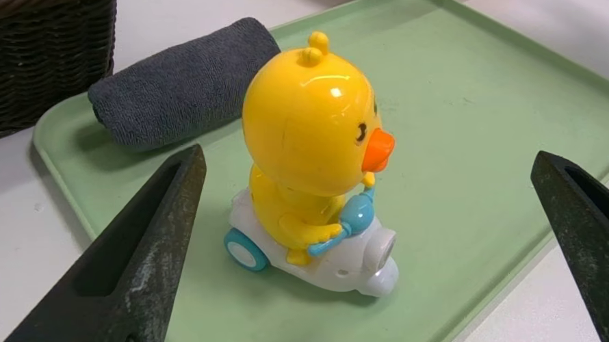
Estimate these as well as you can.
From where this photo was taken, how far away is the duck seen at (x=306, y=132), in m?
Around 0.152 m.
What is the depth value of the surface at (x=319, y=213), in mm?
Around 185 mm.
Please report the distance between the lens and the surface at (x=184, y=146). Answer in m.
Around 0.288 m.
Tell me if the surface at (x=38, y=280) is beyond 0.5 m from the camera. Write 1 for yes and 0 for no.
0
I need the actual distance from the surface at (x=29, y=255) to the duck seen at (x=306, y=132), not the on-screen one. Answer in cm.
Around 17.2 cm.
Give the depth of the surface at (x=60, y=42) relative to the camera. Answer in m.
Around 0.259 m.
